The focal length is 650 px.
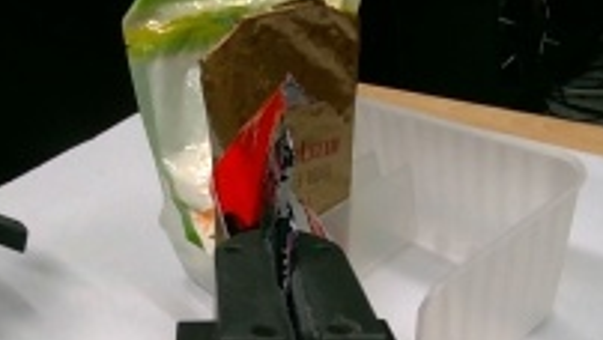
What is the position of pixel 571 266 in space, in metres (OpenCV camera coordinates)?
(0.158, 0.058, 0.401)

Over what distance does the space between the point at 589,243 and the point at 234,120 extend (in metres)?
0.236

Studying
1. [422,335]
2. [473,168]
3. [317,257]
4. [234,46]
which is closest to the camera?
[317,257]

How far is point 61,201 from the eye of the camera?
579 mm

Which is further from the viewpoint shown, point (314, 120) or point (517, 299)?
point (314, 120)

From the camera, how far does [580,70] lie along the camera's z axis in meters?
2.129

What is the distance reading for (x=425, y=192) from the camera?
418 millimetres

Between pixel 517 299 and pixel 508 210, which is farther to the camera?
pixel 508 210

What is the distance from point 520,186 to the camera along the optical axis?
14.18 inches

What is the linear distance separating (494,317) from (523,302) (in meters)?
0.024

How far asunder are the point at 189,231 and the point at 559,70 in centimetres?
185.0

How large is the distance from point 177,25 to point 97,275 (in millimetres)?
195

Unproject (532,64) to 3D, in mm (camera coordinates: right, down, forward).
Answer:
(632, -287, 1932)

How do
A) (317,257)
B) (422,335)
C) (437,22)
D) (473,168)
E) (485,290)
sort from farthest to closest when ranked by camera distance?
1. (437,22)
2. (473,168)
3. (485,290)
4. (422,335)
5. (317,257)

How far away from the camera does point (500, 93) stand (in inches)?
72.17

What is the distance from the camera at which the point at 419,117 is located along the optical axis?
0.402 metres

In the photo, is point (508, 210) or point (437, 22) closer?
point (508, 210)

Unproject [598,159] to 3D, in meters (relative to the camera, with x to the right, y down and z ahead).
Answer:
(0.211, -0.006, 0.498)

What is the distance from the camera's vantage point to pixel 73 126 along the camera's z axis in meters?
1.452

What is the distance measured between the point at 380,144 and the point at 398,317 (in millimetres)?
114

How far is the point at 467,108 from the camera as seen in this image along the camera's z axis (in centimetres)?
65.3

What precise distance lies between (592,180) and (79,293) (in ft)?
1.214

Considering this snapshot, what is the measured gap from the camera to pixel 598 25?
7.145 ft
